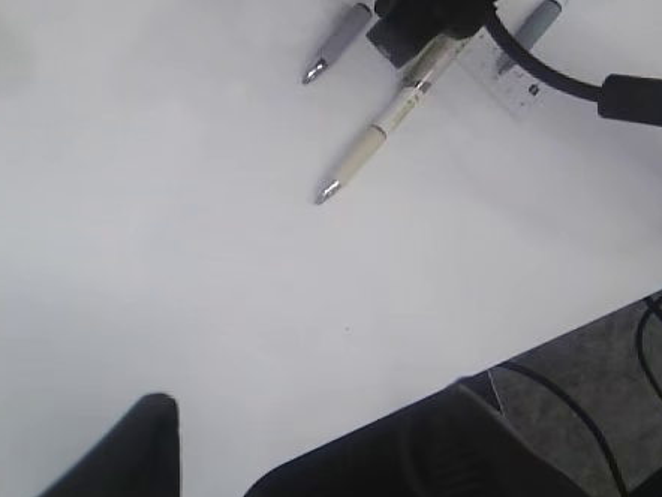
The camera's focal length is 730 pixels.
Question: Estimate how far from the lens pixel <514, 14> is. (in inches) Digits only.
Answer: 17.7

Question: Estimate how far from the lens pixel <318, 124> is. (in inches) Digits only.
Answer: 16.2

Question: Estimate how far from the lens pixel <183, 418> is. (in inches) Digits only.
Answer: 15.1

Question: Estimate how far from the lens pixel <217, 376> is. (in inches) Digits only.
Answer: 15.3

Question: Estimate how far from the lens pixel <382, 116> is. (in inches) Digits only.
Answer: 16.4

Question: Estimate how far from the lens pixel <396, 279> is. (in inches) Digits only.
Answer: 16.6

